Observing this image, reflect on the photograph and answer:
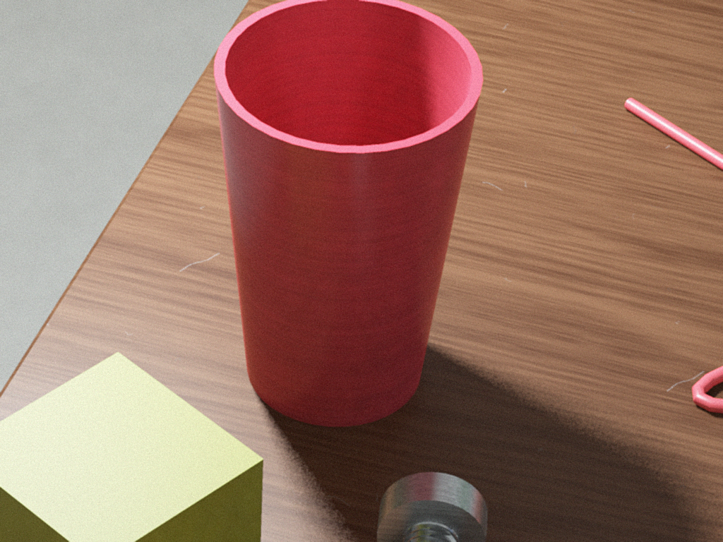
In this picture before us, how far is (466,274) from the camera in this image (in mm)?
987

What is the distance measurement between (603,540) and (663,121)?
0.649 ft

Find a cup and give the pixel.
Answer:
(342,209)

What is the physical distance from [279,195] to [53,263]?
1221 mm

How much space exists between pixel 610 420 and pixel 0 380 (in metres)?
1.092

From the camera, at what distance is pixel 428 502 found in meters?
0.865

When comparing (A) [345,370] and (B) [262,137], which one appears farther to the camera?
(A) [345,370]

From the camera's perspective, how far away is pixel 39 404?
846 mm

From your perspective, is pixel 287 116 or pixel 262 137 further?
pixel 287 116

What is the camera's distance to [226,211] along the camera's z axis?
100.7cm

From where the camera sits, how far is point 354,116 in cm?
92.8

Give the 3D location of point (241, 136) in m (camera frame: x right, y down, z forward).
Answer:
(-0.033, -0.037, 0.866)

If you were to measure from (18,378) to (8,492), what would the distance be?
0.124m

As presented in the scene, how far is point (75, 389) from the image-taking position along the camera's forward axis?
0.852 meters

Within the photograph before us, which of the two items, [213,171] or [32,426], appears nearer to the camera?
[32,426]

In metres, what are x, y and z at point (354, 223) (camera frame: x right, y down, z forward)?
(-0.002, -0.013, 0.870)

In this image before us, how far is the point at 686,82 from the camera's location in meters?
1.071

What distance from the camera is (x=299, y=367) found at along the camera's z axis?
91.5cm
